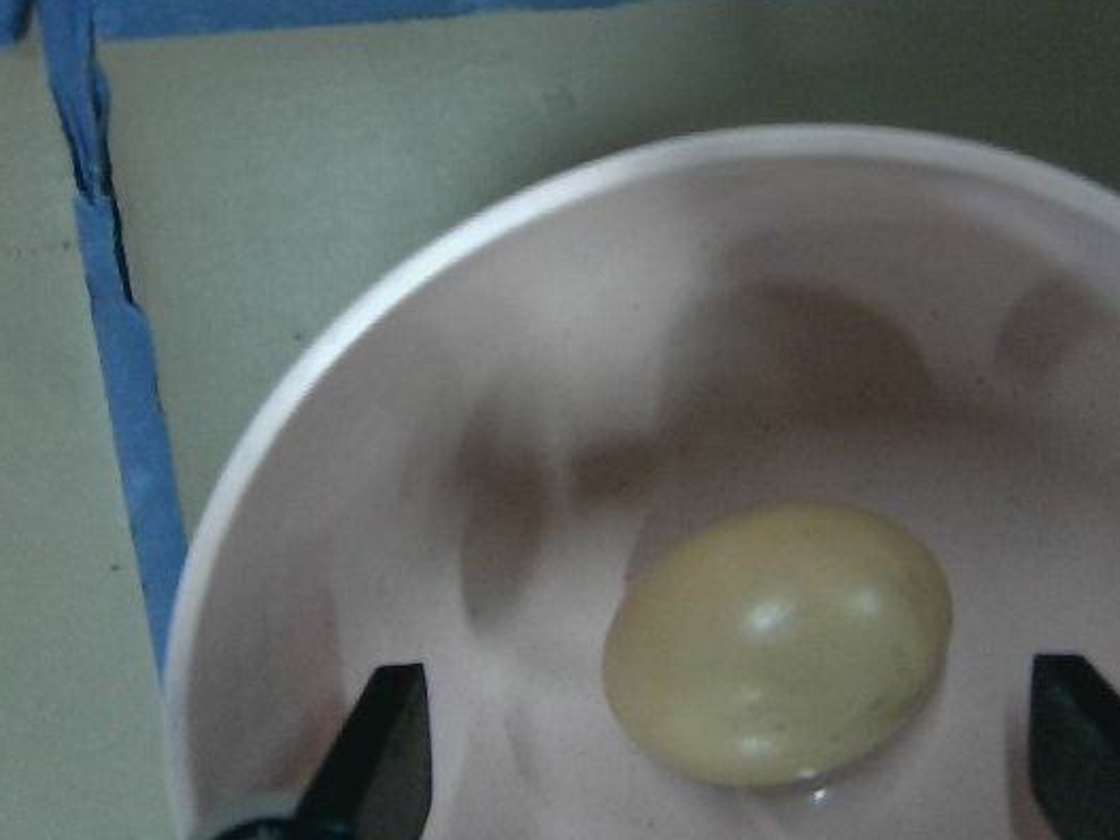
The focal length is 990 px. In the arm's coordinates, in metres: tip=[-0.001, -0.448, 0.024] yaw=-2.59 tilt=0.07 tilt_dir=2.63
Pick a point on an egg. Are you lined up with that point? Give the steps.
Egg: at (778, 647)
Spot straight below the gripper: (721, 686)
Offset right in the picture ≈ 0.008 m
Offset up in the picture ≈ 0.011 m
Picture right, in the arm's axes = (cos(yaw), sin(yaw)) = (cos(-2.59), sin(-2.59)) = (-0.852, -0.524)
Picture up, in the arm's axes = (-sin(yaw), cos(yaw)) = (0.524, -0.852)
Move = offset right · picture right + offset up · picture up = 0.008 · (-0.852, -0.524) + 0.011 · (0.524, -0.852) = (-0.001, -0.014) m
New position = tip + move = (-0.001, -0.448) + (-0.001, -0.014) = (-0.002, -0.462) m
Distance to move = √((-0.001)² + (-0.014)²) = 0.014 m
Lined up (within 0.02 m)? 0.014 < 0.02, so yes
